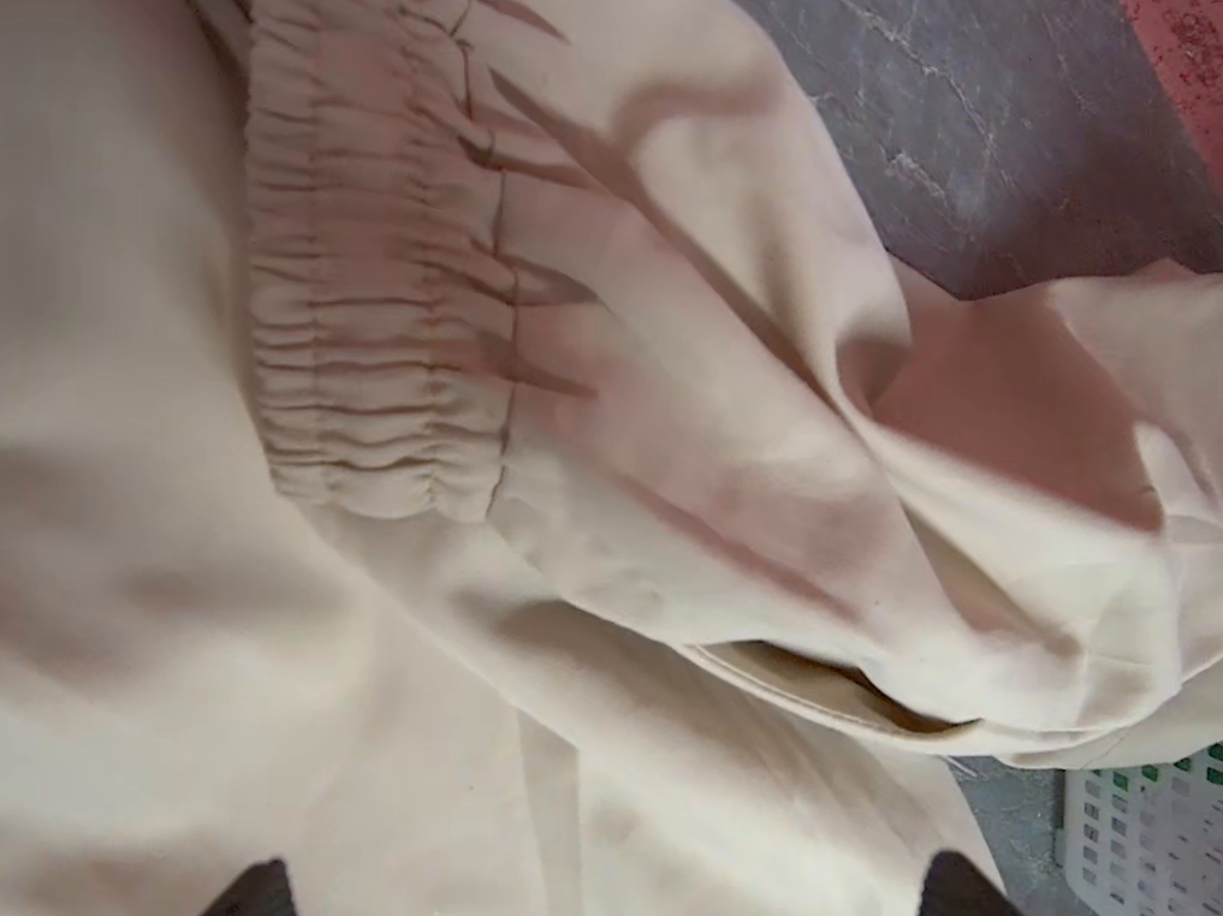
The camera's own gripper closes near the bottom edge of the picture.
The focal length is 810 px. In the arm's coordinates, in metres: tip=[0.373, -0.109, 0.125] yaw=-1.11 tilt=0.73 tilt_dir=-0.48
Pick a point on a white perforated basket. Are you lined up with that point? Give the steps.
White perforated basket: at (1204, 849)
Going straight down, the gripper lands at: (310, 662)
Offset right in the image ≈ 0.333 m
Offset up in the image ≈ -0.121 m
Image right, in the arm's axes = (cos(yaw), sin(yaw)) = (cos(-1.11), sin(-1.11)) = (0.445, -0.896)
Image up, in the arm's axes = (-sin(yaw), cos(yaw)) = (0.896, 0.445)
Move = offset right · image right + offset up · image up = 0.333 · (0.445, -0.896) + (-0.121) · (0.896, 0.445) = (0.040, -0.352) m
Target = tip + move = (0.373, -0.109) + (0.040, -0.352) = (0.413, -0.461) m
Distance to move = √(0.040² + (-0.352)²) = 0.354 m
Lined up (within 0.02 m)? 0.354 ≥ 0.02, so no
